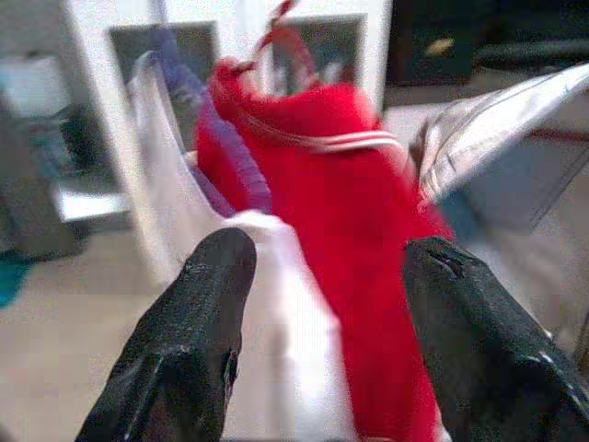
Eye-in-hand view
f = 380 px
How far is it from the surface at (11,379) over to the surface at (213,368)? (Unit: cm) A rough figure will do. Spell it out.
one hundred seven centimetres

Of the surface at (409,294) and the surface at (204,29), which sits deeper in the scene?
the surface at (204,29)

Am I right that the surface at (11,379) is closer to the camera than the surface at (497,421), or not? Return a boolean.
false

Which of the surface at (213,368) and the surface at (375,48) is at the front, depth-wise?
the surface at (213,368)

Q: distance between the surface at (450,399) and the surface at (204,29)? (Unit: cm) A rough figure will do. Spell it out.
eighty-nine centimetres

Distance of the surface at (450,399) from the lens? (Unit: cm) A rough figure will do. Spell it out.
seven centimetres

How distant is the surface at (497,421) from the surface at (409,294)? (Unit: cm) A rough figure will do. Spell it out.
four centimetres

